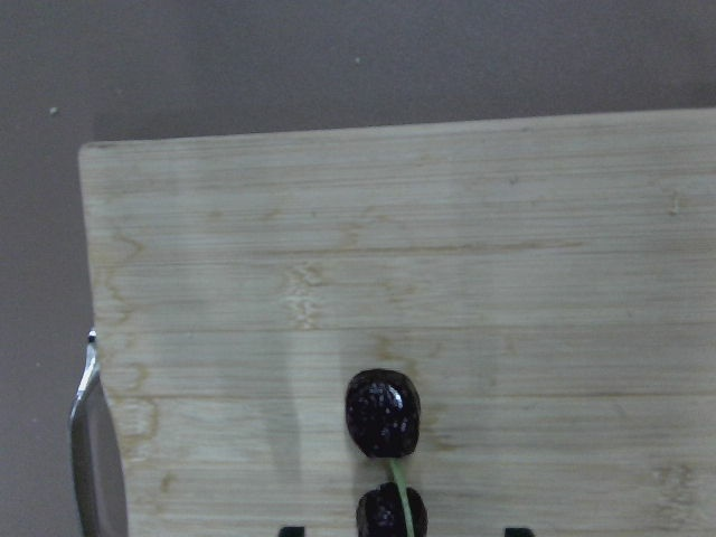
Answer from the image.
estimated depth of point <345, 276> ... 169 millimeters
point <2, 198> distance from viewpoint ... 193 millimeters
camera range to point <398, 91> ... 175 millimeters
viewer distance to point <233, 418> ... 177 millimeters
point <62, 264> depth ... 193 millimeters
measured depth of point <443, 178> ... 164 millimeters
